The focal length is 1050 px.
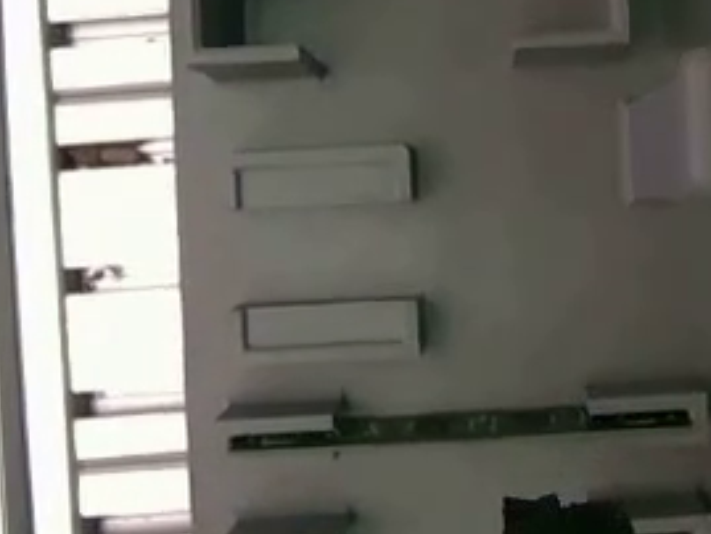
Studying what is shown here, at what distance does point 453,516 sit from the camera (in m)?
0.337

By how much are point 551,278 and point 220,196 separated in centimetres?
10.7

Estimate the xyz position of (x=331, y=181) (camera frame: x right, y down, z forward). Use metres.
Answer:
(-0.007, -0.027, 0.325)

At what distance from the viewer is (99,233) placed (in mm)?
352

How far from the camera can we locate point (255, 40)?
13.17 inches

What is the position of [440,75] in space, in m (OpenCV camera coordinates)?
(0.027, -0.060, 0.327)

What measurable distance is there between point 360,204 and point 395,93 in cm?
3.7

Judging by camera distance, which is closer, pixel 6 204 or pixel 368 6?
pixel 368 6

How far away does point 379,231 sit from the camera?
0.332 meters

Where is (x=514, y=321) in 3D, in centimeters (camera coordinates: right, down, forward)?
(5.0, 1.7, 33.0)

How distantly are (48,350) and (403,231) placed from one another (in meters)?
0.121

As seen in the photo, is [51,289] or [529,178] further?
[51,289]

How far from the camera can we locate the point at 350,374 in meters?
0.337

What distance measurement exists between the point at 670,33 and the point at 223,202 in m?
0.149

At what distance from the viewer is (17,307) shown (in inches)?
14.13

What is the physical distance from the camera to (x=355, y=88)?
331 mm

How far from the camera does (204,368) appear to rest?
13.47 inches

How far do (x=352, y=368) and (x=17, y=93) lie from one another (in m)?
0.140

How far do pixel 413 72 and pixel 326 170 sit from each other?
1.64 inches

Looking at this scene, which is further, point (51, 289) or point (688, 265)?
point (51, 289)

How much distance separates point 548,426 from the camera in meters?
0.323
